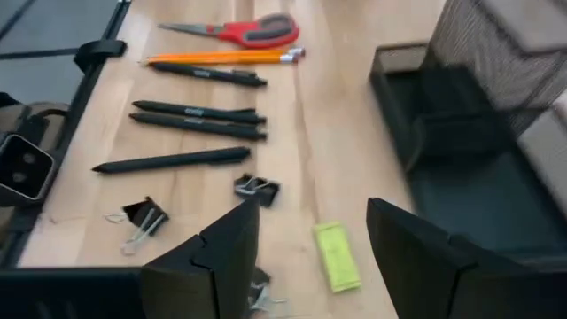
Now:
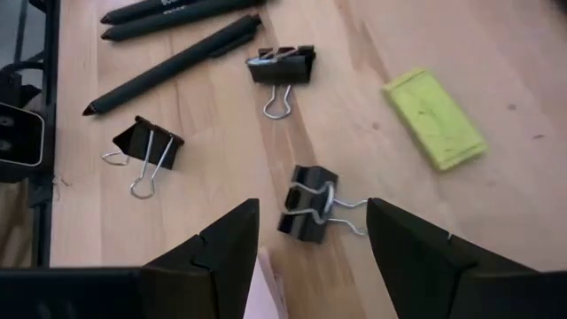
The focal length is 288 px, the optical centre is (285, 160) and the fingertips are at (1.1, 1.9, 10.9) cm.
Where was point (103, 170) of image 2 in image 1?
[92, 219]
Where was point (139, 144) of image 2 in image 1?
[141, 216]
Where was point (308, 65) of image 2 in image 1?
[273, 195]
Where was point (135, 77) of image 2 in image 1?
[145, 158]
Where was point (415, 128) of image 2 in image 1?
[325, 259]
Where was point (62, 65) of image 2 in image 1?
[84, 122]
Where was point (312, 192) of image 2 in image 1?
[252, 286]
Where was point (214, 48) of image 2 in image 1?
[212, 159]
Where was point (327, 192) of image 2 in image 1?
[262, 289]
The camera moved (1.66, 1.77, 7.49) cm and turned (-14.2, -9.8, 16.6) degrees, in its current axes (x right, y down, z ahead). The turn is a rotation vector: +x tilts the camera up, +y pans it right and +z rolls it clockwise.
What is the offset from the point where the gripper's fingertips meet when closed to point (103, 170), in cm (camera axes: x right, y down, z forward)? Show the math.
Same point in image 1: (92, 219)
Lens distortion: small
Corrected for the turn = (92, 219) rotated by (14.2, 9.8, -16.6) degrees = (173, 185)
Disparity in x = 173 - 103 = 70 px
Pixels from centre = 173 - 285 = -112 px
Depth = (focal length * move right - pixels from centre * move ahead) / disparity = (288 * 1.66 - (-112) * 7.49) / 70 = (478.08 - (-838.88)) / 70 = 1316.96 / 70 = 18.8 cm
Right of the camera ≈ -12.0 cm
Down from the camera ≈ 0.6 cm
Offset = (right, down, depth) - fingertips = (-12.0, 0.6, 18.8) - (1.1, 1.9, 10.9) = (-13.1, -1.3, 7.9) cm
Between the fingers? no
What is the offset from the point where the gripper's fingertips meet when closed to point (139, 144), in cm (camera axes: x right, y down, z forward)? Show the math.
Same point in image 1: (141, 216)
Lens distortion: small
Corrected for the turn = (141, 216) rotated by (14.2, 9.8, -16.6) degrees = (211, 172)
Disparity in x = 211 - 139 = 72 px
Pixels from centre = 211 - 285 = -74 px
Depth = (focal length * move right - pixels from centre * move ahead) / disparity = (288 * 1.66 - (-74) * 7.49) / 72 = (478.08 - (-554.26)) / 72 = 1032.34 / 72 = 14.3 cm
Right of the camera = (x - centre x) * depth / focal length = (139 - 285) * 14.3 / 288 = -7.2 cm
Down from the camera = (y - centre y) * depth / focal length = (144 - 160) * 14.3 / 288 = -0.8 cm
Offset = (right, down, depth) - fingertips = (-7.2, -0.8, 14.3) - (1.1, 1.9, 10.9) = (-8.3, -2.7, 3.4) cm
Between the fingers? no
